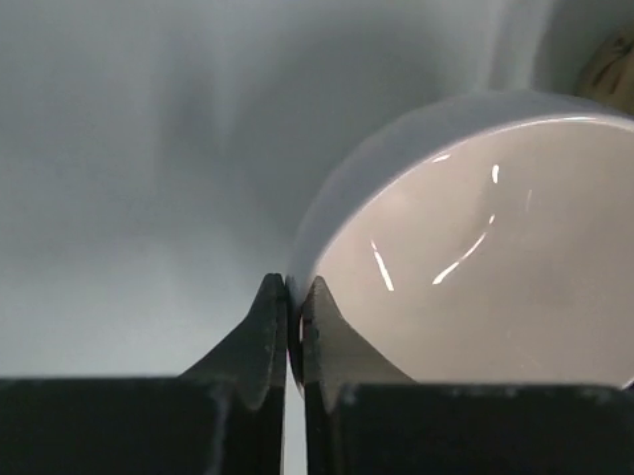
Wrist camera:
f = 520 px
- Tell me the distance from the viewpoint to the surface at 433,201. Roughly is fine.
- 17 centimeters
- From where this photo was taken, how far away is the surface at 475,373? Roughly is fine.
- 18 centimeters
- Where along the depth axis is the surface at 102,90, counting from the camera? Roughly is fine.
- 13 centimeters
